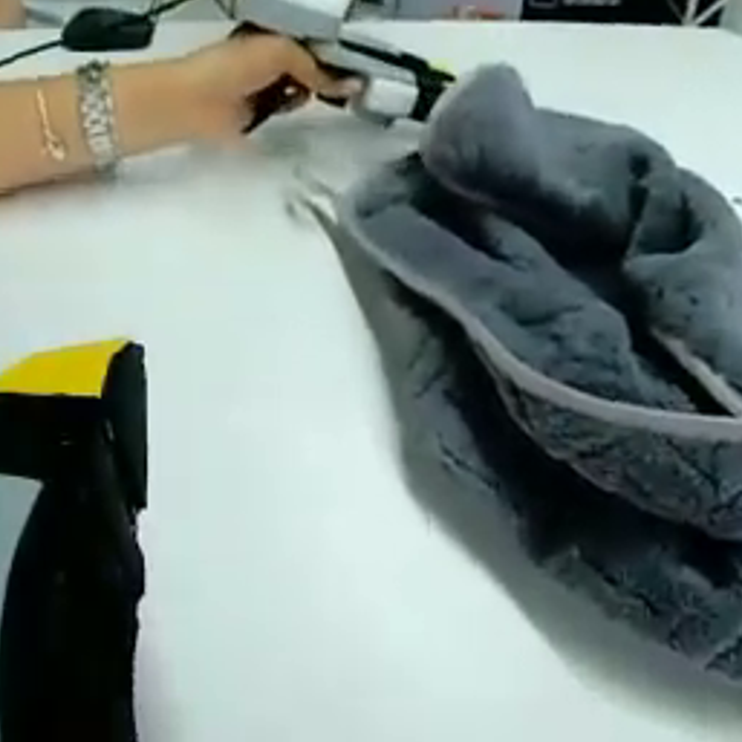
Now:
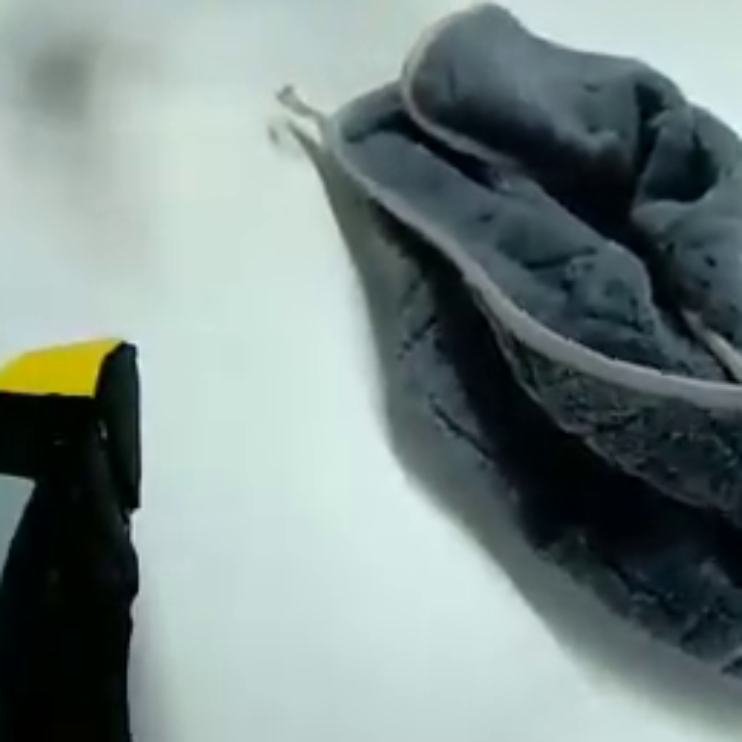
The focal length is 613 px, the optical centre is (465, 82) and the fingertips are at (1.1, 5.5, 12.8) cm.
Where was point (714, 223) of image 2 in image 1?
[698, 269]
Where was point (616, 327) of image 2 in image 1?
[598, 370]
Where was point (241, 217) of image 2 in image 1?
[263, 284]
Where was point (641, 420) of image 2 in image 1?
[617, 446]
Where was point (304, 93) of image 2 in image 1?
[317, 171]
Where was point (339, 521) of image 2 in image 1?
[356, 546]
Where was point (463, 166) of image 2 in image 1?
[466, 233]
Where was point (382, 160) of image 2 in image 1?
[391, 232]
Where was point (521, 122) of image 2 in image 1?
[520, 178]
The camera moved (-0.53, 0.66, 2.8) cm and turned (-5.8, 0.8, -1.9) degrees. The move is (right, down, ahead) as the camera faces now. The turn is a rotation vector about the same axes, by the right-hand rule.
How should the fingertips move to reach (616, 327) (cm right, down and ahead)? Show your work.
Match in image 1: (598, 370)
Lens distortion: large, but it mostly cancels out here
Without the rotation = (598, 370) rotated by (5.8, -0.8, 1.9) degrees = (576, 301)
Parallax in x = 576 − 616 = -40 px
Pixels from centre = 576 − 465 = 111 px
Depth = (focal length × move right − pixels from centre × move ahead) ÷ parallax = (613 × (-0.53) − 111 × 2.8) ÷ (-40) = (-324.89 − 310.8) ÷ (-40) = -635.69 ÷ (-40) = 15.9 cm
Right of the camera ≈ 4.2 cm
Down from the camera ≈ 6.9 cm
From the fingertips = (right, down, depth) − fingertips = (4.2, 6.9, 15.9) − (1.1, 5.5, 12.8) = (3.1, 1.4, 3.1) cm
Between the fingers? no
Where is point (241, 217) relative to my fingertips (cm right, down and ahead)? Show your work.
Match in image 1: (263, 284)
Lens distortion: too large to triangulate
Estimated depth ≈ 25.0 cm
Right of the camera ≈ -9.8 cm
Down from the camera ≈ 5.9 cm
From the fingertips = (right, down, depth) − fingertips = (-9.8, 5.9, 25.0) − (1.1, 5.5, 12.8) = (-10.9, 0.4, 12.2) cm
Between the fingers? no
